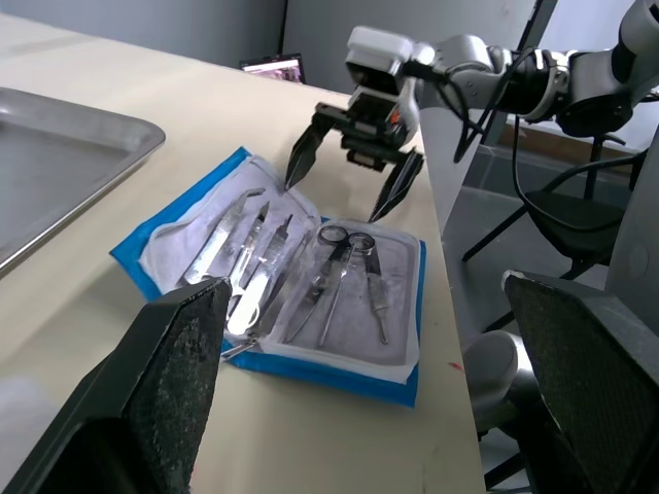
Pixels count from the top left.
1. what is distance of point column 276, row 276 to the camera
Estimated at 0.267 m.
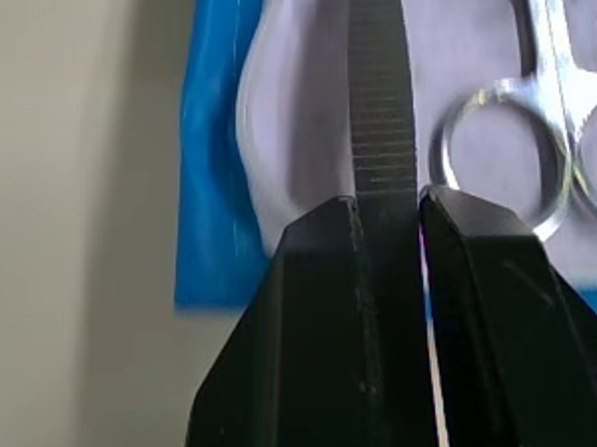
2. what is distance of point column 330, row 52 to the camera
Estimated at 0.119 m.
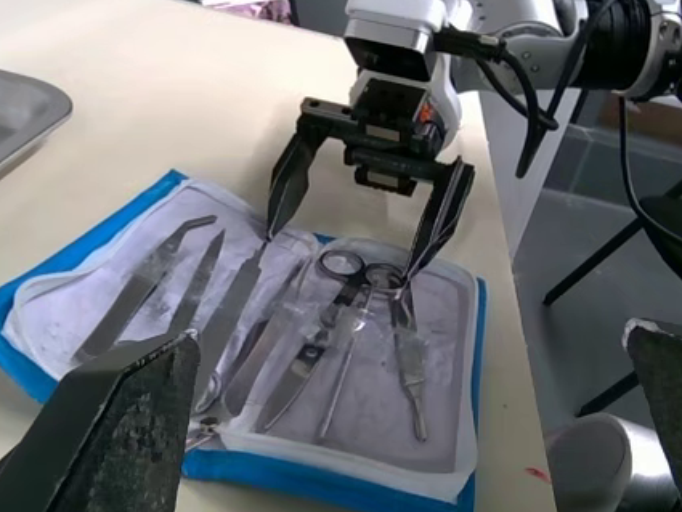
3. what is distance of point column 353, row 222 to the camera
Estimated at 0.362 m.
